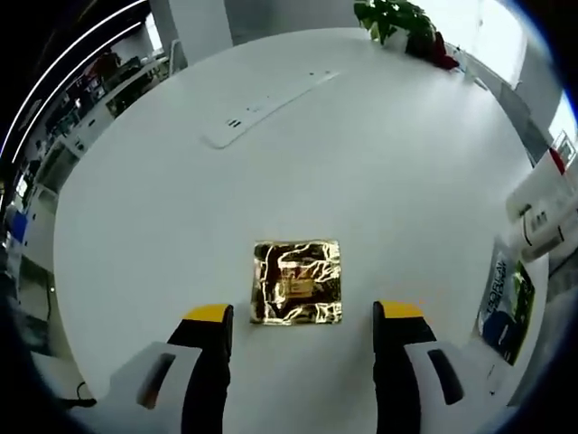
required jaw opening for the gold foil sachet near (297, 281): 64 millimetres
